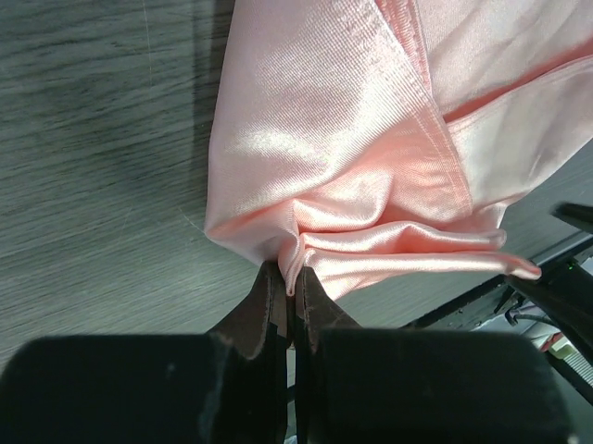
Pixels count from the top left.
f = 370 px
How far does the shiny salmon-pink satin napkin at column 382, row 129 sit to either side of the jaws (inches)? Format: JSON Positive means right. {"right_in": 1.4}
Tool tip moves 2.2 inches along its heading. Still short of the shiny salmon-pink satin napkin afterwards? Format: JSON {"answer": false}
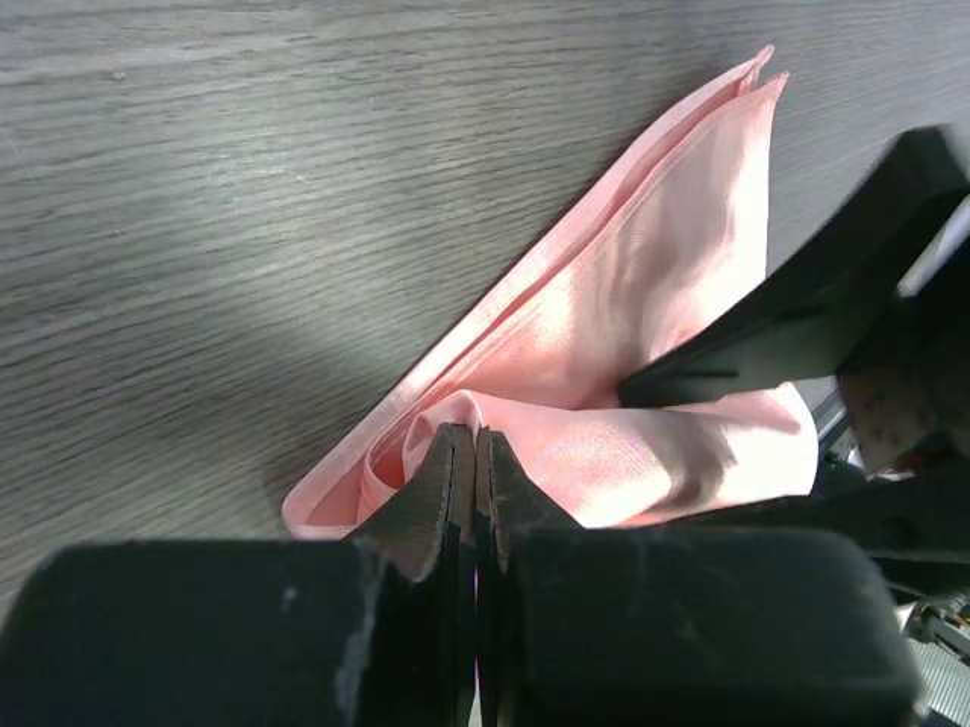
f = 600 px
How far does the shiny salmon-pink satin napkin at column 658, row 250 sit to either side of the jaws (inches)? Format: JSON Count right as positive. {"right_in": 2.6}
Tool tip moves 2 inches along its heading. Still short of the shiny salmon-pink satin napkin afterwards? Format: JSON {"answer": true}
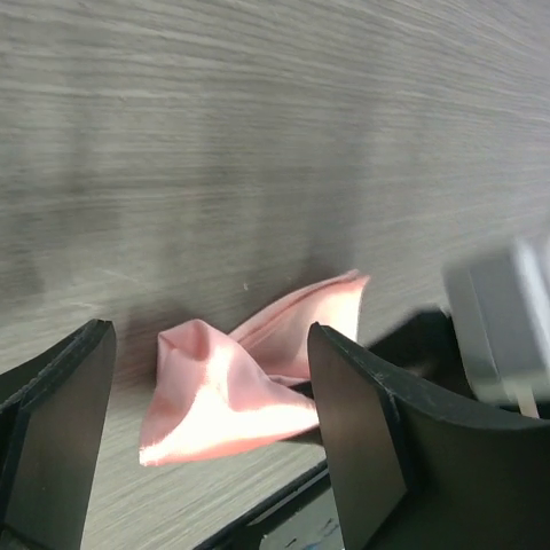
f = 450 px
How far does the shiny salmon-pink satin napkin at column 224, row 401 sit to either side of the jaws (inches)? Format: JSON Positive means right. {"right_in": 0.2}
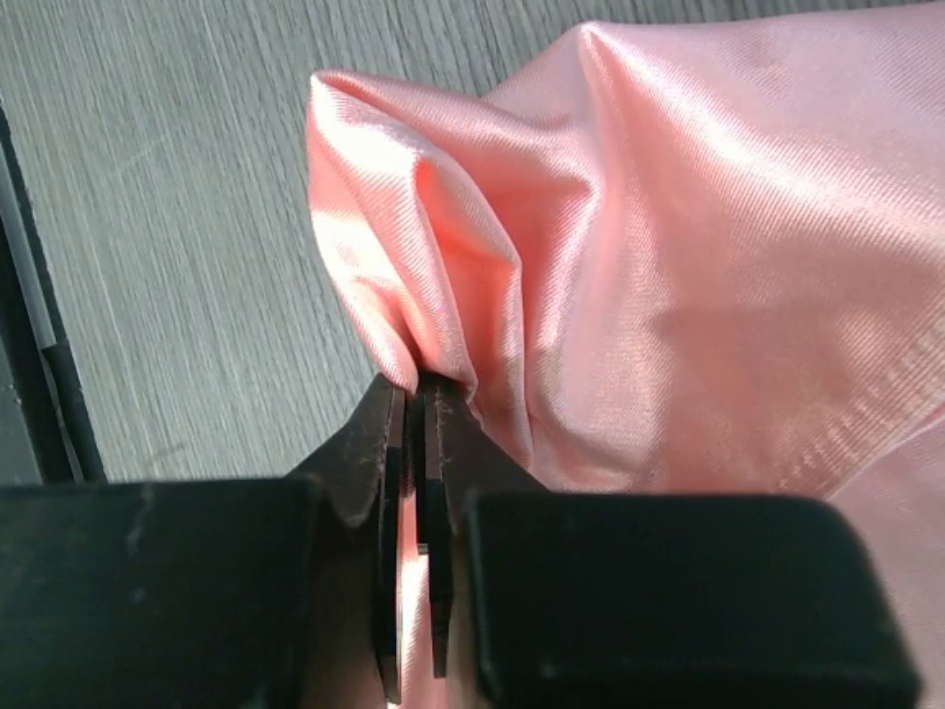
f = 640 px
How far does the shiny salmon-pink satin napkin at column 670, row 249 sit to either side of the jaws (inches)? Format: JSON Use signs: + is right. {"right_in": 1.9}
